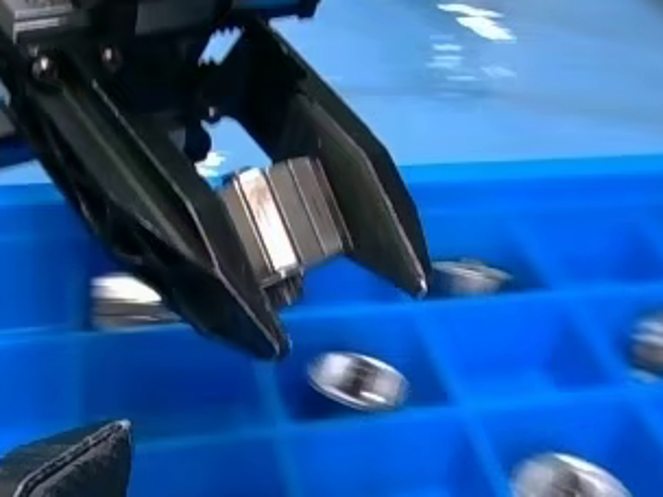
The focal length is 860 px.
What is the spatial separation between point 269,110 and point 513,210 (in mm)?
134

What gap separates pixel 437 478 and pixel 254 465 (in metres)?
0.056

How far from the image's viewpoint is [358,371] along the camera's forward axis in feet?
0.864

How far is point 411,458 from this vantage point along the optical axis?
0.242 meters

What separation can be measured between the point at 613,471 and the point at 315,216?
0.452 ft

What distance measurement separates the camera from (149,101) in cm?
20.3

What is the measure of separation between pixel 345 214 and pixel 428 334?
0.095 m

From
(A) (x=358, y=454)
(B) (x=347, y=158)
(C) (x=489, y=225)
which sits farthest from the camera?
(C) (x=489, y=225)

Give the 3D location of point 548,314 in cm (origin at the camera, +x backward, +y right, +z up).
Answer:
(-28.6, 7.2, -2.2)

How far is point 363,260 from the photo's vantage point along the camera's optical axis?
0.595 feet

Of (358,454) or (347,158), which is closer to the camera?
(347,158)

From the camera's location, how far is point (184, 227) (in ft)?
0.504

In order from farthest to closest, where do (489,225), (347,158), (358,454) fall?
(489,225), (358,454), (347,158)

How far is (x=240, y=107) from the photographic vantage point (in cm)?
21.5

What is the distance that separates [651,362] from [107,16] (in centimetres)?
20.1

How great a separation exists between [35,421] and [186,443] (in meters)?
0.060

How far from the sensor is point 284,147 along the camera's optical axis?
20.5 cm

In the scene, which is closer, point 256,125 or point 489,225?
point 256,125

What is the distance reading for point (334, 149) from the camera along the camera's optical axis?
0.624 ft

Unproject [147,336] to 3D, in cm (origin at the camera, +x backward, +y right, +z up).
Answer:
(-25.1, -5.4, -2.6)

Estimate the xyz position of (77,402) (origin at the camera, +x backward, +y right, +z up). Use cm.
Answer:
(-25.5, -7.7, -4.6)

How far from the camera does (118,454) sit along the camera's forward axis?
0.097 m
